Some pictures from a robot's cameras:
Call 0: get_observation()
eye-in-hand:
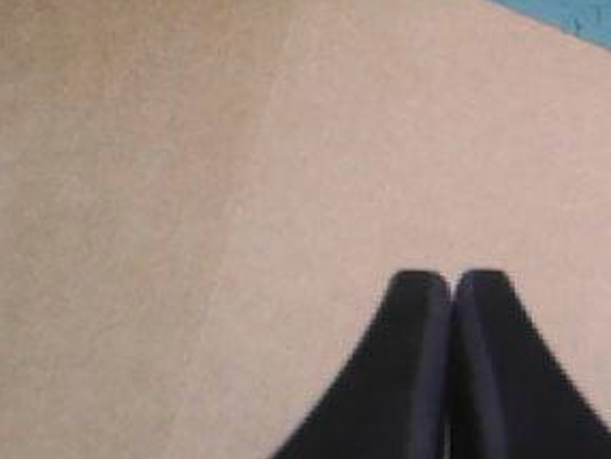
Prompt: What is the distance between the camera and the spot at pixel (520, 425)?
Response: 3.4 inches

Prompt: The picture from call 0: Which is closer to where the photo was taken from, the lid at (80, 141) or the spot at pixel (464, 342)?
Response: The spot at pixel (464, 342)

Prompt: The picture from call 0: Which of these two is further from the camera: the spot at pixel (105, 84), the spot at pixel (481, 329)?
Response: The spot at pixel (105, 84)

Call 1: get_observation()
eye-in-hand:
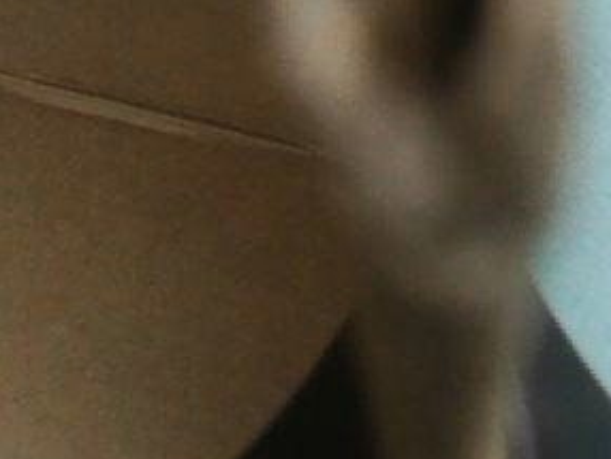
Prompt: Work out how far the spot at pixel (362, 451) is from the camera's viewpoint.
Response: 3.3 inches

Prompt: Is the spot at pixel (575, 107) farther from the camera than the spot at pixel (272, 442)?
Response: Yes

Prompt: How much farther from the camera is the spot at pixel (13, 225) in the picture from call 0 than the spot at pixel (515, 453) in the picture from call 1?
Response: 7.4 inches

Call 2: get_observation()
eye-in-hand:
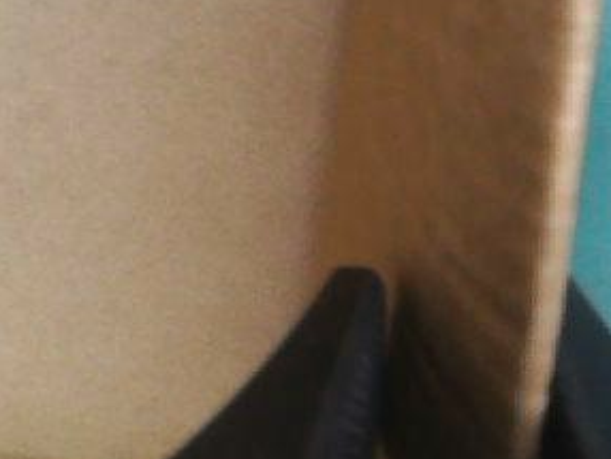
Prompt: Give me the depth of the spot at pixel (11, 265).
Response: 8.2 inches

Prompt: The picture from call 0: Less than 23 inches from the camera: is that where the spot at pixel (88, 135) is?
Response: Yes

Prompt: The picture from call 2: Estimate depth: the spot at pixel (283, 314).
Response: 7.9 inches

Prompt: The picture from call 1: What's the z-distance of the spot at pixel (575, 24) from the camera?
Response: 10.5 inches

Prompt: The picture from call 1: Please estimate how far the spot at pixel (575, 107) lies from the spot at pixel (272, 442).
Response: 7.7 inches

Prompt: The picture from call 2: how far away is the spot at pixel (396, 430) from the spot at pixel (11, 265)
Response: 4.1 inches

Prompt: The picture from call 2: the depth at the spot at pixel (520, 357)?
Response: 3.8 inches

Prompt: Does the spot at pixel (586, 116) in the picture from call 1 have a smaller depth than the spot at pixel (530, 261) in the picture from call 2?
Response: No

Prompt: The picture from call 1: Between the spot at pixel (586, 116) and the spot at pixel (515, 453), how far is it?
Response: 7.4 inches

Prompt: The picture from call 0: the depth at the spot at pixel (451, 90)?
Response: 10.7 inches

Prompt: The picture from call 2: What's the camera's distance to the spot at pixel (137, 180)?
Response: 7.8 inches

